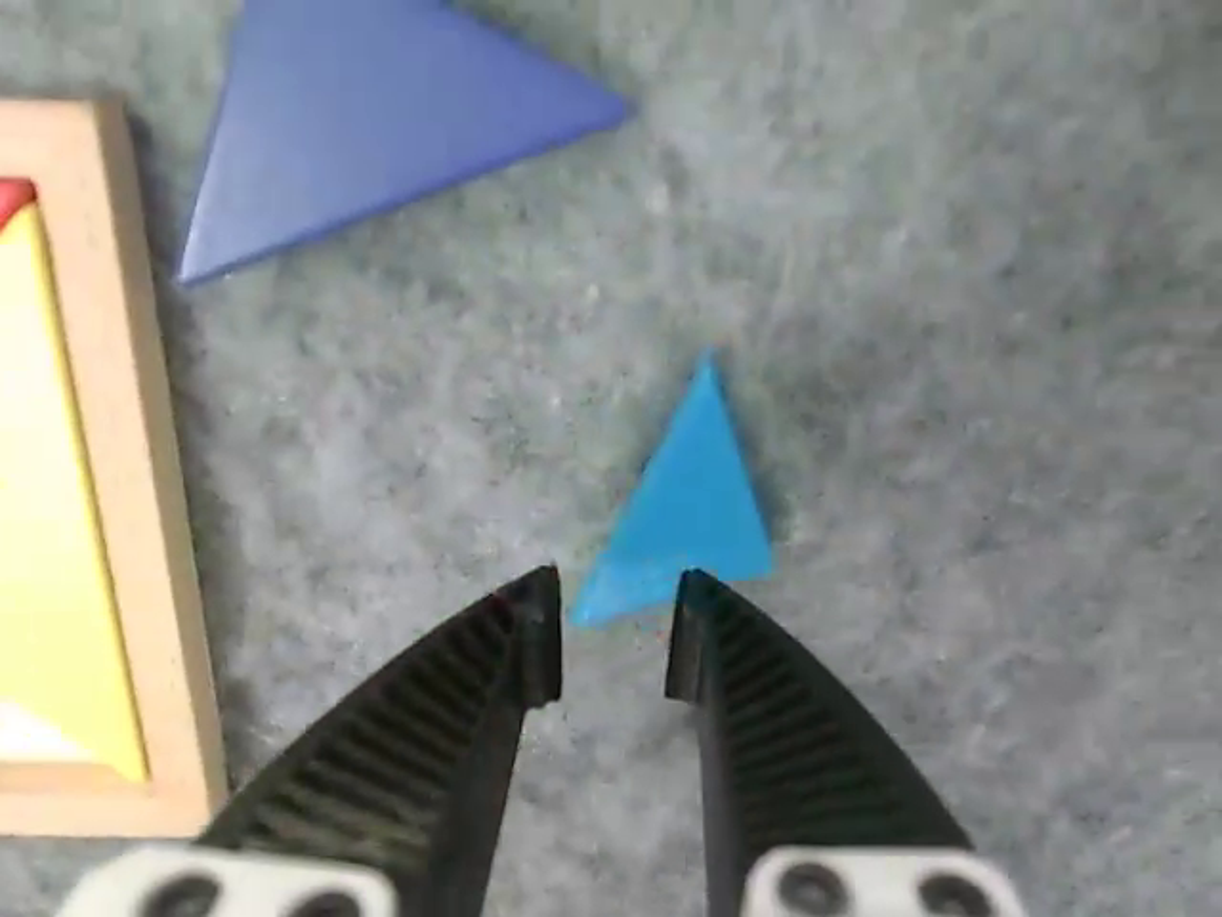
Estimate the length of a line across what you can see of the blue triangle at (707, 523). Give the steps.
Actual size ≈ 2.4 cm
Edges: (638, 487), (773, 558)
Apparent size = √((773 - 638)² + (558 - 487)²) = 153 px
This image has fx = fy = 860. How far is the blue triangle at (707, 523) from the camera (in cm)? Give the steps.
Distance from the camera = focal length · actual size / apparent size = 860 · 2.4 / 153 = 13.5 cm
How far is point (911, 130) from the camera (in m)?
0.120
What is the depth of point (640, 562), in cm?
13.6
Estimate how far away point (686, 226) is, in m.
0.124
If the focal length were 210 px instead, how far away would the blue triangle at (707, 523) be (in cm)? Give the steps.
Distance from the camera = focal length · actual size / apparent size = 210 · 2.4 / 153 = 3.3 cm
